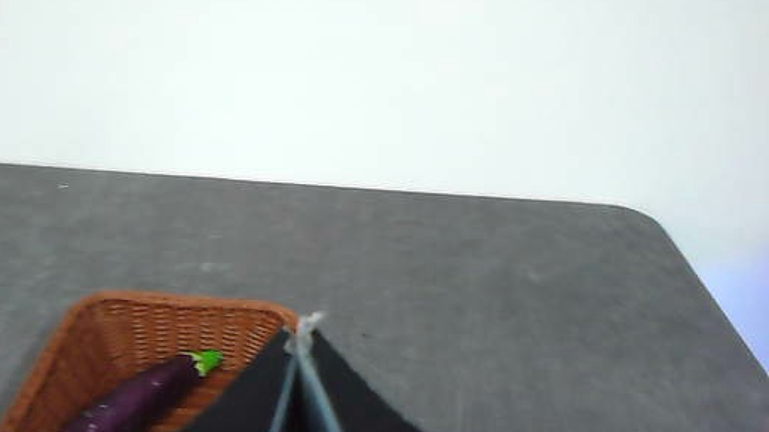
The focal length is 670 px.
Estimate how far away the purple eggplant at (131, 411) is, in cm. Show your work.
True size ≈ 3.9 cm
Edge pixels: (114, 389), (145, 429)
Size in pixels = √((145 − 114)² + (429 − 389)²) = 51 px
Distance from the camera = focal length × true size / size in pixels = 670 × 3.9 / 51 = 51.2 cm
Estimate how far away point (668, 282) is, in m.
0.735
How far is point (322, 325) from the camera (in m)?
0.640
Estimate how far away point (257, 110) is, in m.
0.811
